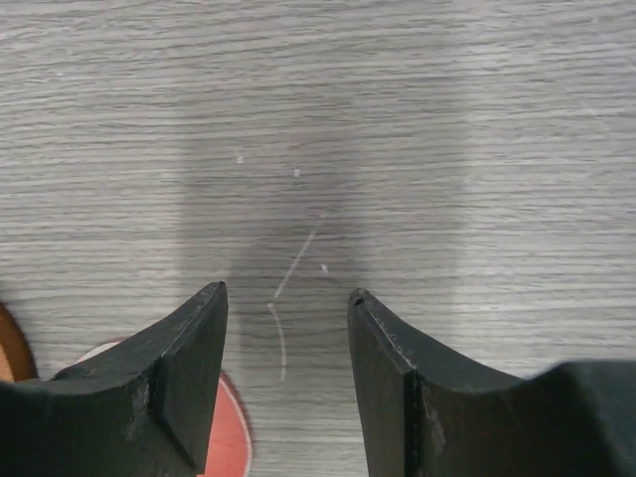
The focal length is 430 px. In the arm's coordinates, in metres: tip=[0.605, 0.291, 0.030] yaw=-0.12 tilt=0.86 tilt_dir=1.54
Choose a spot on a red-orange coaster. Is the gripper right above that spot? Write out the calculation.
Red-orange coaster: pixel (230, 442)
Spot straight below the gripper: (287, 293)
Offset right in the picture: about -0.022 m
Offset up in the picture: about -0.057 m
Picture right, in the arm's axes = (cos(yaw), sin(yaw)) = (cos(-0.12), sin(-0.12)) = (0.993, -0.120)
Picture up, in the arm's axes = (-sin(yaw), cos(yaw)) = (0.120, 0.993)
Move = offset right * picture right + offset up * picture up = -0.022 * (0.993, -0.120) + (-0.057) * (0.120, 0.993) = (-0.029, -0.054) m
New position = tip + move = (0.605, 0.291) + (-0.029, -0.054) = (0.576, 0.237) m
Length of the move = sqrt((-0.029)^2 + (-0.054)^2) = 0.061 m
Lined up (within 0.02 m)? 0.061 >= 0.02, so no
